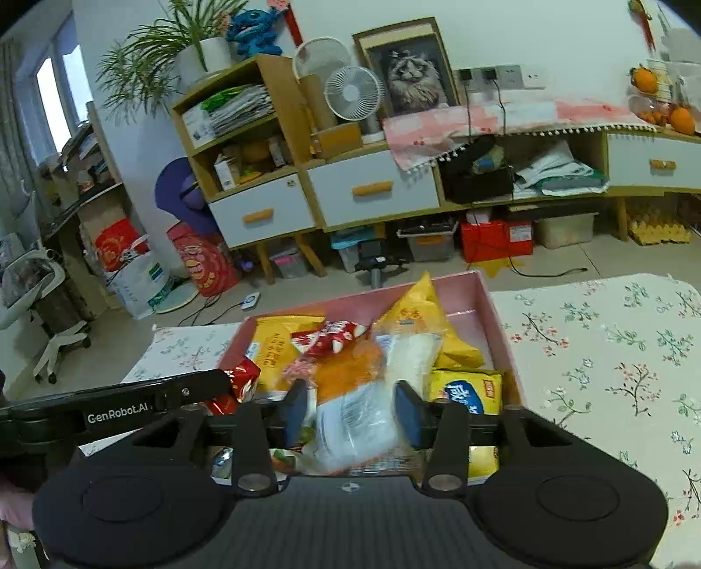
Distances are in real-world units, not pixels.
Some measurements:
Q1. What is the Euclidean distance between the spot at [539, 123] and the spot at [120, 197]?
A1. 200.9 cm

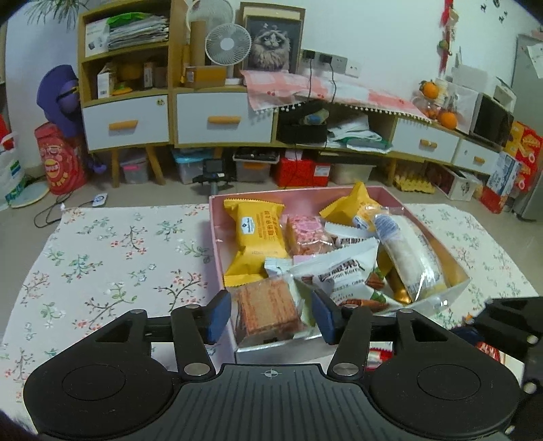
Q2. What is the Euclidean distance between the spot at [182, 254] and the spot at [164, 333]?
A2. 20.1 cm

